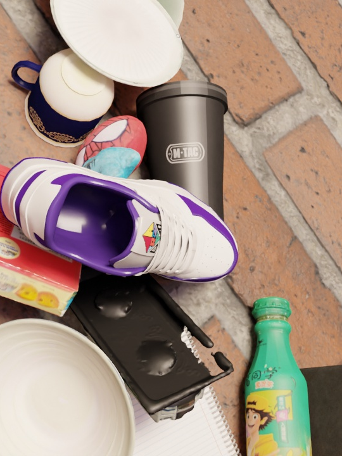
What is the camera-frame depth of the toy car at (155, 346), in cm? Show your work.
Edges: (82, 267), (197, 398)
Real size across the line of sight ≈ 16.8 cm
Size in the image = sqrt((197 - 82)^2 + (398 - 267)^2) = 174 px
Focal length ≈ 580 px
Distance from the camera = focal length * real size / size in the image = 580 * 16.8 / 174 = 56.0 cm
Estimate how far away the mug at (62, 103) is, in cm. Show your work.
Edges: (15, 64), (97, 125)
Real size across the line of sight ≈ 11.0 cm
Size in the image = sqrt((97 - 15)^2 + (125 - 64)^2) = 102 px
Distance from the camera = focal length * real size / size in the image = 580 * 11.0 / 102 = 62.5 cm
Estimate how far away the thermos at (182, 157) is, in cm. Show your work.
Edges: (218, 85), (219, 217)
Real size across the line of sight ≈ 14.8 cm
Size in the image = sqrt((219 - 218)^2 + (217 - 85)^2) = 132 px
Distance from the camera = focal length * real size / size in the image = 580 * 14.8 / 132 = 65.0 cm
